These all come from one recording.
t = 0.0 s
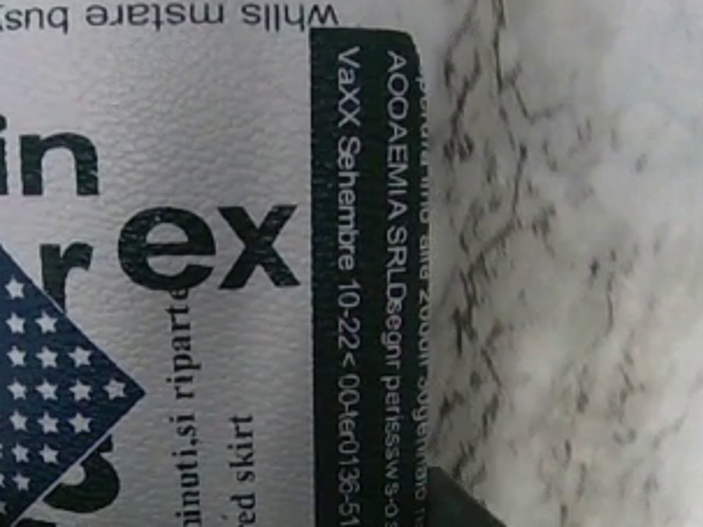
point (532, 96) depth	14 centimetres
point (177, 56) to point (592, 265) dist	7 centimetres
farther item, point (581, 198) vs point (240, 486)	point (581, 198)
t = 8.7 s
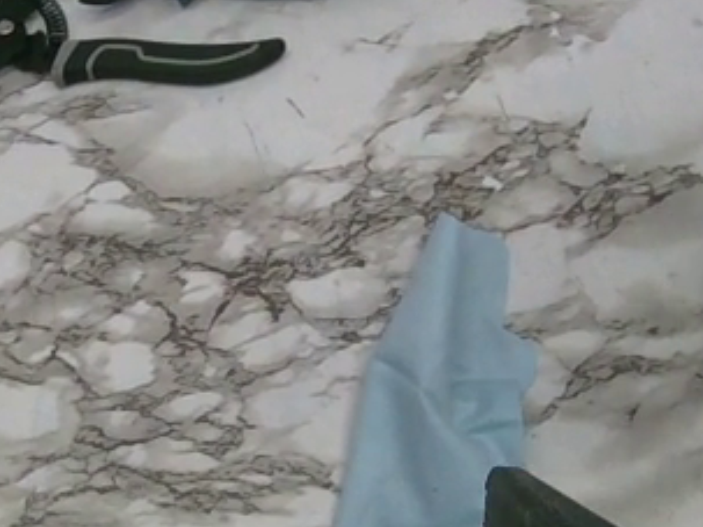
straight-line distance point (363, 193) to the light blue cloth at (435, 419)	11 centimetres
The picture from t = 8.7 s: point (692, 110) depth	42 centimetres
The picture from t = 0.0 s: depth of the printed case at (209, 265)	11 centimetres
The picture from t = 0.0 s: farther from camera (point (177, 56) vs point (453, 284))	point (453, 284)
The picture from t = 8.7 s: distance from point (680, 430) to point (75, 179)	27 centimetres
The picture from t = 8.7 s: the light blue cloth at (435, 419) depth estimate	33 centimetres
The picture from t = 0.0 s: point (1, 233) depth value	11 centimetres
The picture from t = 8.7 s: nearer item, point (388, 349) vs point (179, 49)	point (388, 349)
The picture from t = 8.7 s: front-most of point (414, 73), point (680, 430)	point (680, 430)
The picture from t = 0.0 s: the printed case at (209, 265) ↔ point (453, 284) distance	5 centimetres
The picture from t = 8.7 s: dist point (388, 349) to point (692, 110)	18 centimetres
